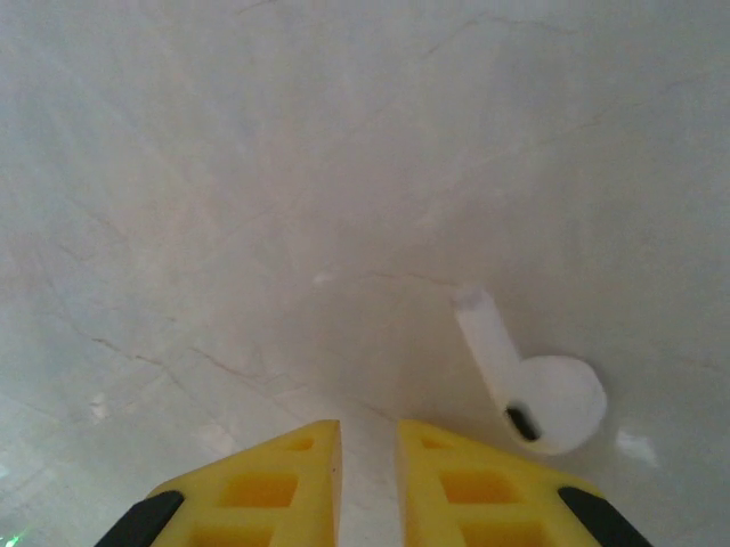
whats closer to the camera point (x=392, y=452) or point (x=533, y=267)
point (x=533, y=267)
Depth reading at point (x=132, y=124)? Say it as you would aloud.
ninety-seven millimetres
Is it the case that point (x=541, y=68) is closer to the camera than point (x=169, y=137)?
yes
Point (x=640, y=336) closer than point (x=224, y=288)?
yes
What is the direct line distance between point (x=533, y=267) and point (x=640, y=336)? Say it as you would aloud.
nineteen millimetres
